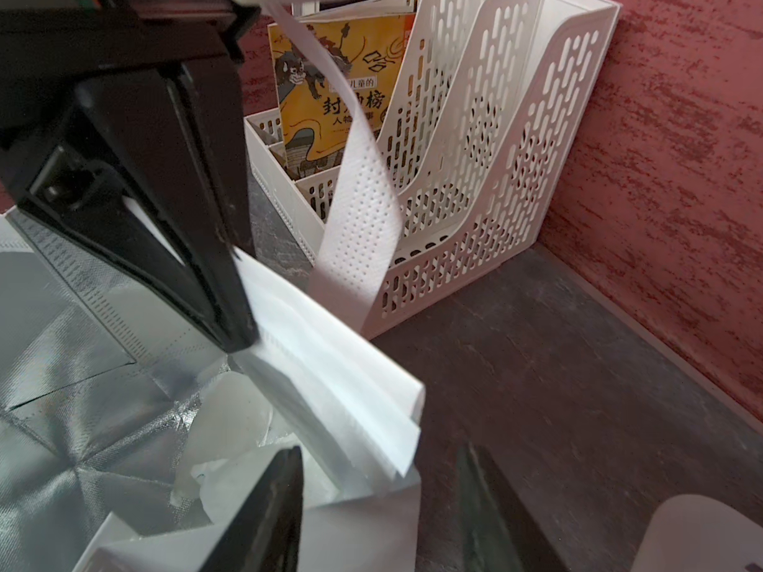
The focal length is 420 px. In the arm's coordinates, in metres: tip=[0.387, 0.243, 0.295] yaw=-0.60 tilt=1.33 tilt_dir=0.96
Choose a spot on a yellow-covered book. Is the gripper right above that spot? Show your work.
Yellow-covered book: pixel (364, 43)
Where the gripper would land: below the image
Offset right in the image ~ -0.015 m
Offset up in the image ~ 0.424 m
Image right, in the arm's axes = (cos(yaw), sin(yaw)) = (cos(-0.60), sin(-0.60)) = (0.825, -0.565)
Image up, in the arm's axes = (-sin(yaw), cos(yaw)) = (0.565, 0.825)
Move = offset right * image right + offset up * image up = -0.015 * (0.825, -0.565) + 0.424 * (0.565, 0.825) = (0.227, 0.358) m
Target = tip + move = (0.387, 0.243) + (0.227, 0.358) = (0.614, 0.601) m
Distance to move = sqrt(0.227**2 + 0.358**2) = 0.424 m
Lined up (within 0.02 m)? 0.424 >= 0.02, so no
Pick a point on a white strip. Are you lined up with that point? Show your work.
White strip: pixel (364, 229)
Where the gripper would land: below the image
Offset right in the image ~ -0.005 m
Offset up in the image ~ 0.063 m
Image right, in the arm's axes = (cos(yaw), sin(yaw)) = (cos(-0.60), sin(-0.60)) = (0.825, -0.565)
Image up, in the arm's axes = (-sin(yaw), cos(yaw)) = (0.565, 0.825)
Move = offset right * image right + offset up * image up = -0.005 * (0.825, -0.565) + 0.063 * (0.565, 0.825) = (0.031, 0.055) m
Target = tip + move = (0.387, 0.243) + (0.031, 0.055) = (0.418, 0.298) m
Distance to move = sqrt(0.031**2 + 0.055**2) = 0.063 m
Lined up (within 0.02 m)? 0.063 >= 0.02, so no
